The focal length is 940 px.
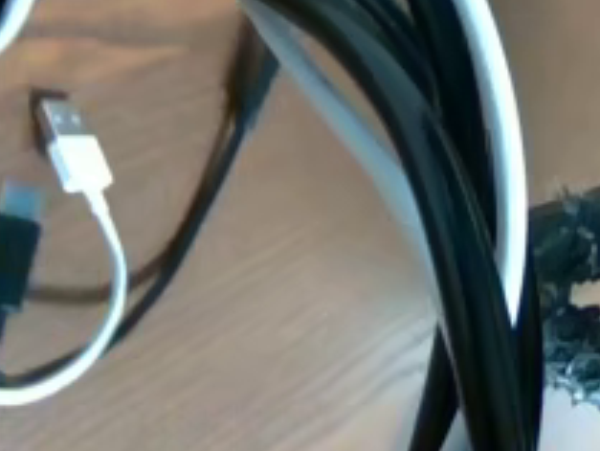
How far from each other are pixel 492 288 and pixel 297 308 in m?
0.29

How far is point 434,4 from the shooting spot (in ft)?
0.30

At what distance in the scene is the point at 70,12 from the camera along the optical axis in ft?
0.95

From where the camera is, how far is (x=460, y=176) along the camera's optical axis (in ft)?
0.28

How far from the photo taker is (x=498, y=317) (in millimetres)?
82

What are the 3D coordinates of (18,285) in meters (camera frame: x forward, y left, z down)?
(0.277, 0.074, 0.016)

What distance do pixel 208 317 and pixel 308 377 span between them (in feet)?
0.21

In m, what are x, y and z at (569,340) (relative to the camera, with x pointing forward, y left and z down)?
(0.125, -0.037, 0.016)

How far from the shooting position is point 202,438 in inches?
13.63

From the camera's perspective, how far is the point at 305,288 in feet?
1.24

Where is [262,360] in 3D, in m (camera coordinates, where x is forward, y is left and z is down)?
(0.365, 0.012, 0.050)

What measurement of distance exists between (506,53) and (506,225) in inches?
16.22

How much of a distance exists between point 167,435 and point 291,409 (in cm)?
6.0

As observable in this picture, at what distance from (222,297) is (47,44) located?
0.11 metres

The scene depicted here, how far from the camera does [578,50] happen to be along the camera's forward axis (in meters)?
0.55

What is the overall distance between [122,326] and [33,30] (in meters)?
0.09

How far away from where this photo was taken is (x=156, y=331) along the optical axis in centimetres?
32.6

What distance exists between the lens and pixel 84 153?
0.29 meters
